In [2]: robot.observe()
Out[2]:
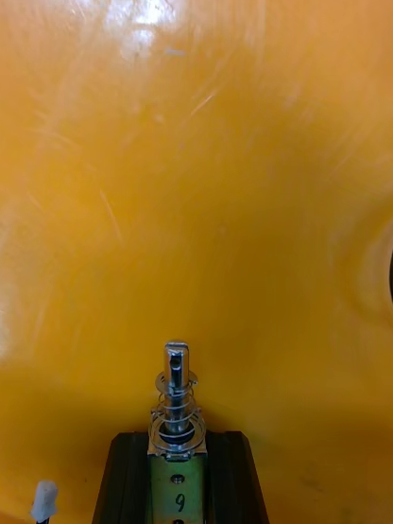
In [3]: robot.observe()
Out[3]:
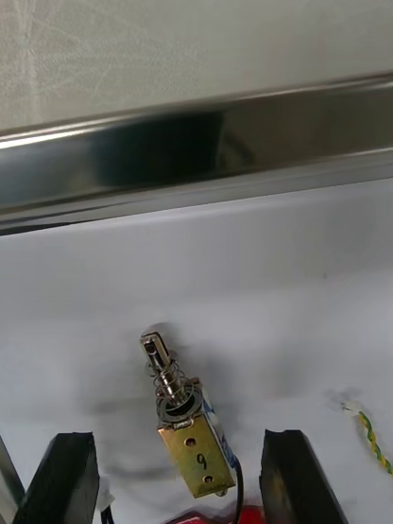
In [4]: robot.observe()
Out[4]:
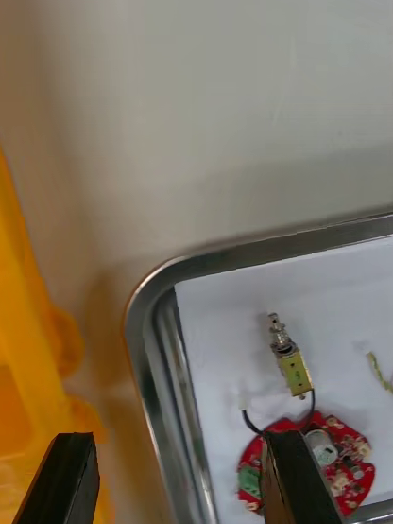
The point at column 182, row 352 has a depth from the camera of 21.6 centimetres.
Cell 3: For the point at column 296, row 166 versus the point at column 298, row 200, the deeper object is the point at column 298, row 200.
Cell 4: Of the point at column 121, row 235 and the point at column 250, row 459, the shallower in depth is the point at column 121, row 235.
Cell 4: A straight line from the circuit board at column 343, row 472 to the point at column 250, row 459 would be 6.3 centimetres long.
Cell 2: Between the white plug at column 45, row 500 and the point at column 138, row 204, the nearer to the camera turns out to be the point at column 138, row 204.
